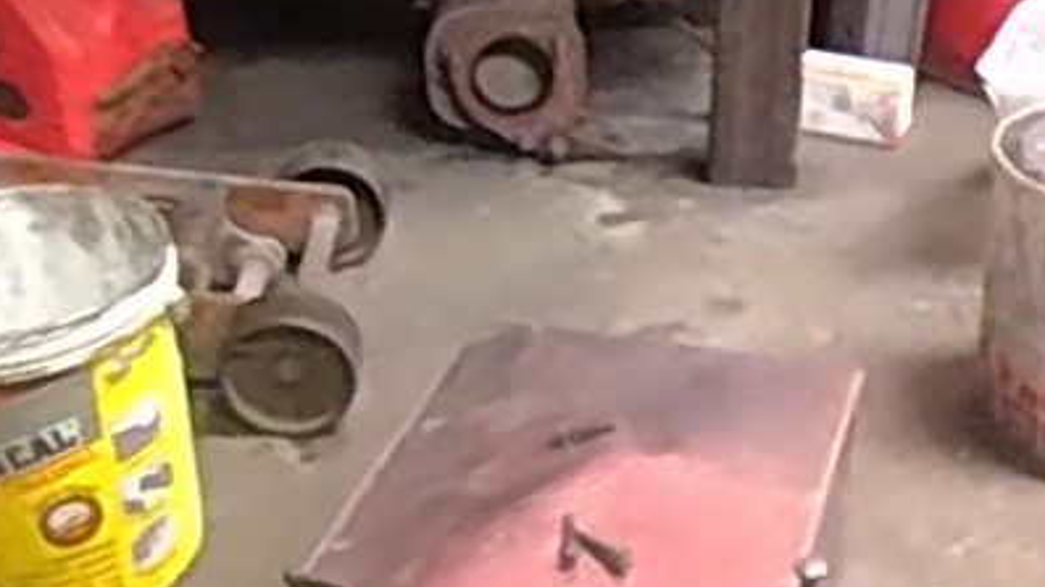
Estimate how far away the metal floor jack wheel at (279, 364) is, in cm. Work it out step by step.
Endpoints: (288, 287), (288, 440)
Actual size ≈ 10.0 cm
Size in pixels = 440 - 287 = 153 px
Focal length ≈ 1750 px
Depth = focal length × actual size / size in pixels = 1750 × 10.0 / 153 = 114.4 cm
